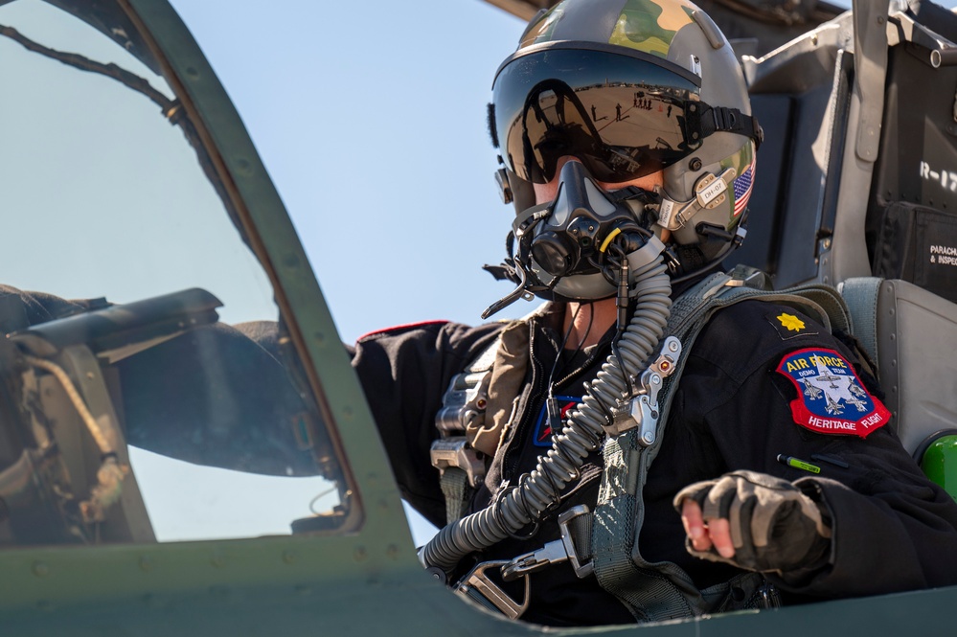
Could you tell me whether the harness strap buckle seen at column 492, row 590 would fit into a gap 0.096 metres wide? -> Yes
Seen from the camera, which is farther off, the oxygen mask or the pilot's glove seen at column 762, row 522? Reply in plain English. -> Of the two, the oxygen mask and the pilot's glove seen at column 762, row 522, the farther is the oxygen mask.
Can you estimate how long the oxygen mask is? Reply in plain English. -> At its longest, the oxygen mask measures roughly 0.2 metres.
